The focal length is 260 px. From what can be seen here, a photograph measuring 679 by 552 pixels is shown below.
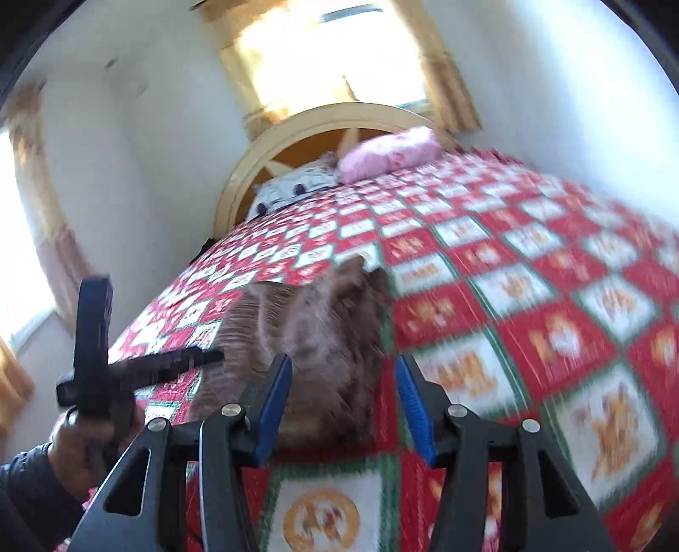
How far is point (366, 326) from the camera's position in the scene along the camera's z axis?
24.5cm

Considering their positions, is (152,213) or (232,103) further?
(152,213)

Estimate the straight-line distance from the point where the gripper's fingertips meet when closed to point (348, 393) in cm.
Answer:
4.9

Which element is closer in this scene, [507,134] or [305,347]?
[305,347]

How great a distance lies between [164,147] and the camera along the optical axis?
1519 millimetres

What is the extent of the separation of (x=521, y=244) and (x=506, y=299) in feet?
0.471

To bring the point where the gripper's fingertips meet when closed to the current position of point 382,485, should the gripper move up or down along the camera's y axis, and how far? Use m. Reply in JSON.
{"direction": "down", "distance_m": 0.079}

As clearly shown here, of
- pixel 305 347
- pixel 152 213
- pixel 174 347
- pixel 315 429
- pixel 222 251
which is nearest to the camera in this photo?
pixel 315 429

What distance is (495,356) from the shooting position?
0.175 m

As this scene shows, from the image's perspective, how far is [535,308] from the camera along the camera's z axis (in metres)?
0.197

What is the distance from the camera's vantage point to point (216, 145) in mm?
1556

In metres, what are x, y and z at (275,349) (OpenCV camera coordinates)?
(-0.064, 0.055, 0.243)

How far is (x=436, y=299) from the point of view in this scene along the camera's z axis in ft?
0.902

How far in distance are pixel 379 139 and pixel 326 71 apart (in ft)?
2.248

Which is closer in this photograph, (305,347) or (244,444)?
(244,444)

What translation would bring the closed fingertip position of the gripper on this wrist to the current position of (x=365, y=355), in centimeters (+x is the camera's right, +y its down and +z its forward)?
(1.8, 1.5, 8.1)

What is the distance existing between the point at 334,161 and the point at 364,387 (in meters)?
1.611

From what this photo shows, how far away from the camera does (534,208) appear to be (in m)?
0.376

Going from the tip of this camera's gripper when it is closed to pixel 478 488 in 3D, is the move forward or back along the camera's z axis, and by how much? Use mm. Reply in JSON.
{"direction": "back", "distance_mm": 88}

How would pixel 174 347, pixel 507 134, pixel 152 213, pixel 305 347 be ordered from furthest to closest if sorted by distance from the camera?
1. pixel 152 213
2. pixel 507 134
3. pixel 174 347
4. pixel 305 347

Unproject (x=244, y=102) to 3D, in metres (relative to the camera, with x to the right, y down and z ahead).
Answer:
(-0.676, -1.316, 1.361)

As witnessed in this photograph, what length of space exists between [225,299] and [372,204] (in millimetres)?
486

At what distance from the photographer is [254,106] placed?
1.383 metres

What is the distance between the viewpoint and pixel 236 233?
1288 mm

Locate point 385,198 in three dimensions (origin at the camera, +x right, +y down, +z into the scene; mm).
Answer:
(131, -285, 751)

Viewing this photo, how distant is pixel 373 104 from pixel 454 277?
1564 millimetres

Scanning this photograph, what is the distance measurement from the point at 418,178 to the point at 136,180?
2.182 m
